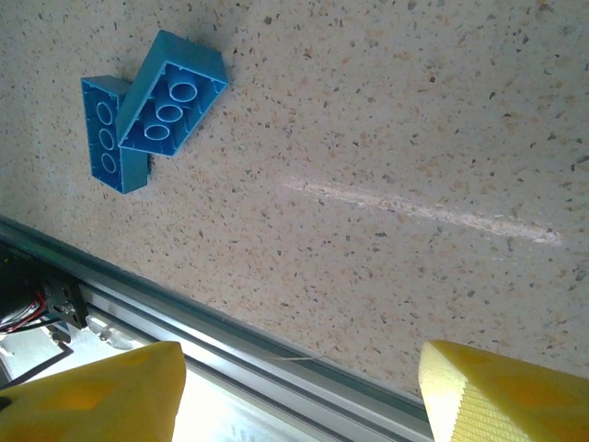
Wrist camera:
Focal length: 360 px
distance from the spot at pixel (131,342) to the spot at pixel (190,272) (centimetres) ... 16.0
distance the spot at pixel (300,253) to the spot at pixel (540,314) (centimetres) ... 11.7
the spot at pixel (131,342) distance from lens (centimetres) ... 36.7
the spot at pixel (540,314) depth from viewpoint (centimetres) ... 15.2
sensor-to-spot at pixel (173,284) distance (centimetres) ... 28.4
the spot at pixel (190,272) camera depth (centimetres) ... 26.7
